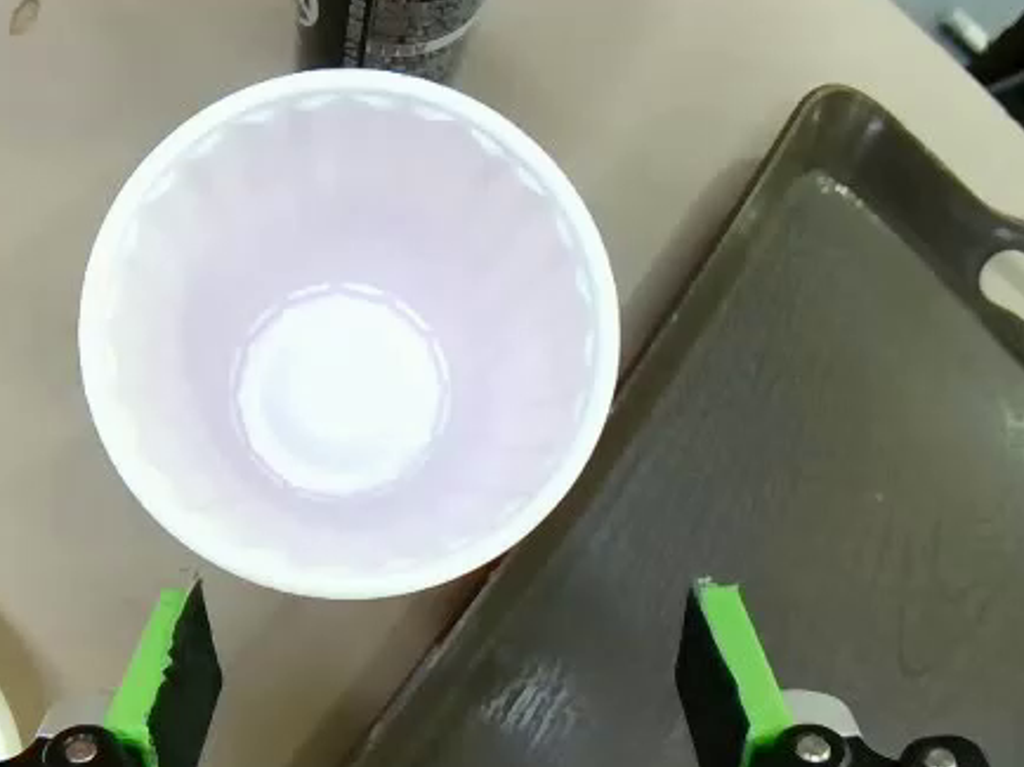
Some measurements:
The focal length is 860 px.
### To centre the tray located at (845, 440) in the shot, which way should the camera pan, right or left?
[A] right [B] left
[A] right

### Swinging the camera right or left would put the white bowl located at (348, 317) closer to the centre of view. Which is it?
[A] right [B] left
[B] left

